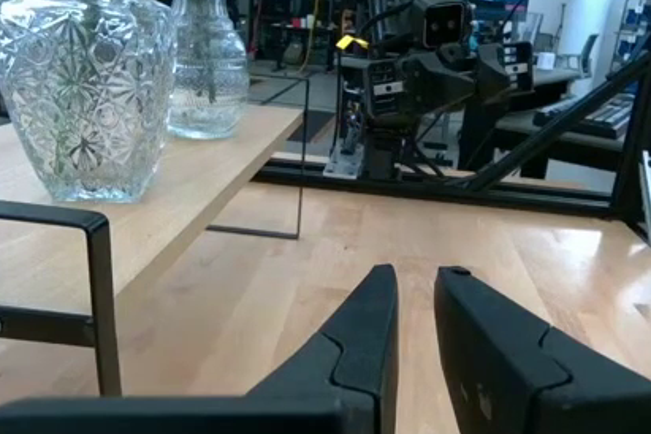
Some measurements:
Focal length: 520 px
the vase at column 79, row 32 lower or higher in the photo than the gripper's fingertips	higher
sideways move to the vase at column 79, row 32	12.9 centimeters to the left
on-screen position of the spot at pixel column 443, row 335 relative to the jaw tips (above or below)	below
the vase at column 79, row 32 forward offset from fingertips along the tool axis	12.5 centimeters
